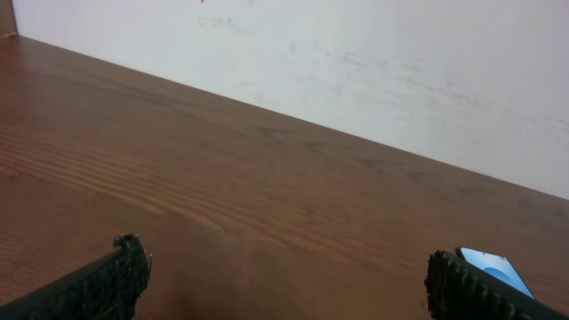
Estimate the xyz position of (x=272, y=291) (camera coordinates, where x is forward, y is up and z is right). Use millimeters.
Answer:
(272, -121, -11)

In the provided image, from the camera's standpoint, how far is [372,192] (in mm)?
460

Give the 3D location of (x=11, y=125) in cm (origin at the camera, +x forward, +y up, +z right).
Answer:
(35.9, 4.1, -33.2)

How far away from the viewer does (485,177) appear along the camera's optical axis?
0.637 meters

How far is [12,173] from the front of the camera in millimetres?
300

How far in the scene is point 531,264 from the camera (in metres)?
0.422

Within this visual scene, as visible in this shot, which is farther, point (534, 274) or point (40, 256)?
point (534, 274)

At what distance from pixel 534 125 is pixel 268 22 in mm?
558

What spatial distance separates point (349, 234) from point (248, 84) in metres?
0.359

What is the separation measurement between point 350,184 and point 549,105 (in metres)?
0.440

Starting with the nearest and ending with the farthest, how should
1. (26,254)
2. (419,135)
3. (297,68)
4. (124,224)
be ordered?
(26,254)
(124,224)
(297,68)
(419,135)

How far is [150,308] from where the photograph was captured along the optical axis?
0.230m

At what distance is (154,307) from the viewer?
9.13 inches

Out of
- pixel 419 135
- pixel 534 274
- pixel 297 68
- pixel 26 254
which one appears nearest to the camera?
pixel 26 254

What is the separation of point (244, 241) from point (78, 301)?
249 millimetres

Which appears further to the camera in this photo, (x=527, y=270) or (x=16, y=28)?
(x=16, y=28)

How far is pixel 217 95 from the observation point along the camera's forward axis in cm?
60.0

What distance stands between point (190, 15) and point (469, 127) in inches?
22.87

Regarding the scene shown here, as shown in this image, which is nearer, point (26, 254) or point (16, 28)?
point (26, 254)

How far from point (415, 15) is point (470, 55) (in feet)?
0.417

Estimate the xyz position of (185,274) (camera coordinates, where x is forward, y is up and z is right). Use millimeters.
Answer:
(262, -101, -88)

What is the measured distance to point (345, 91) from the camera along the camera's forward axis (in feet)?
1.890

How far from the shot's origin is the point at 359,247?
1.155 feet
